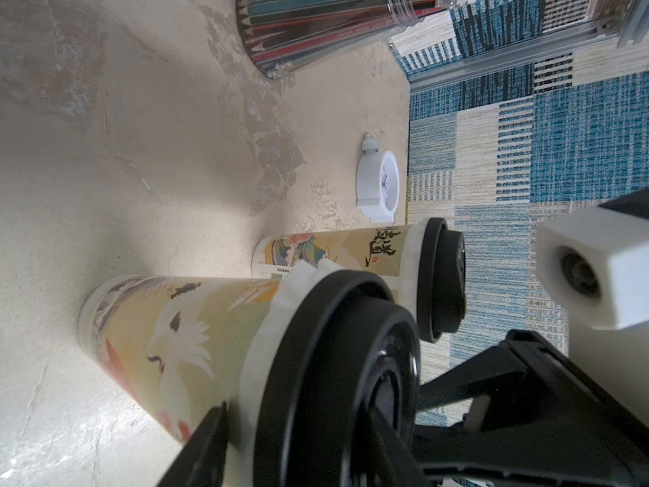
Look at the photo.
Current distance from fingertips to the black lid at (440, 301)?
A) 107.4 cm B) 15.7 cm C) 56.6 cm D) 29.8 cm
B
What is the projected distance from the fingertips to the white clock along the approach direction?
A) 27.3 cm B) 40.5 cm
B
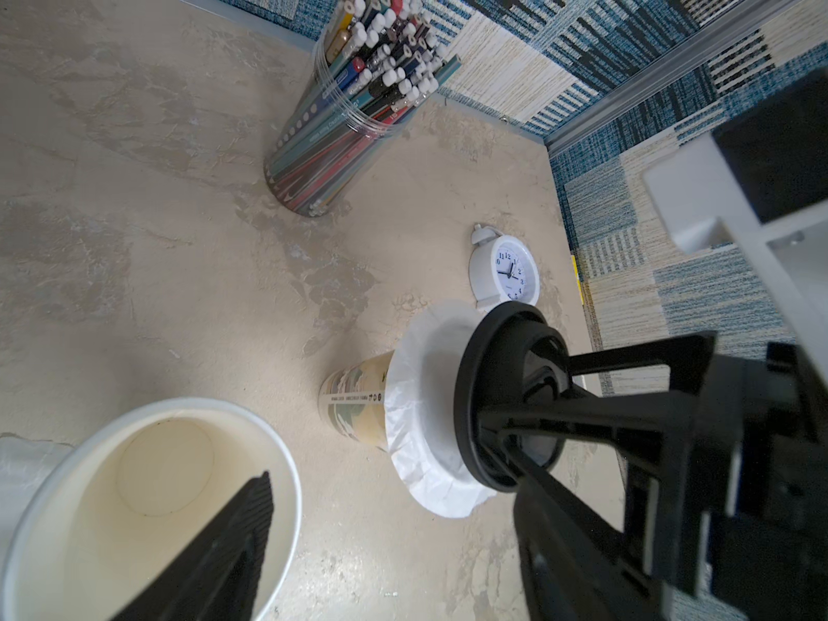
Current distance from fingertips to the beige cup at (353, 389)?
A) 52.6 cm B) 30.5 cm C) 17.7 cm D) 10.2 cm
C
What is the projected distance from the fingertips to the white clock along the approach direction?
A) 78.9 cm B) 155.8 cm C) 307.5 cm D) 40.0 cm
D
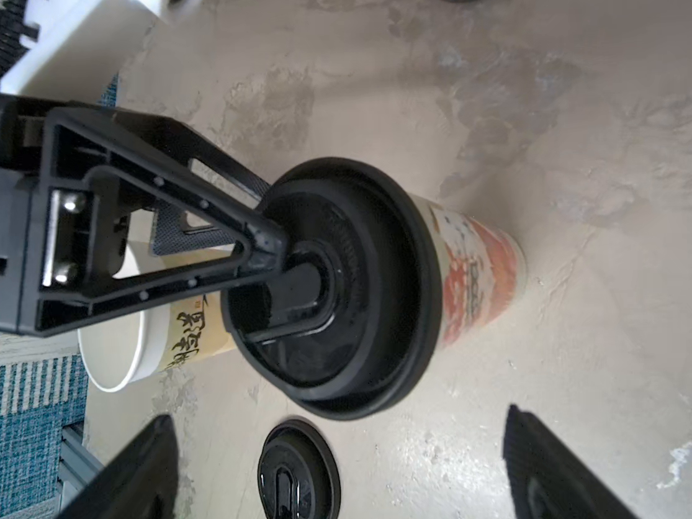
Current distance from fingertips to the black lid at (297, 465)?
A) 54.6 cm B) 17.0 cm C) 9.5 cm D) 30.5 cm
D
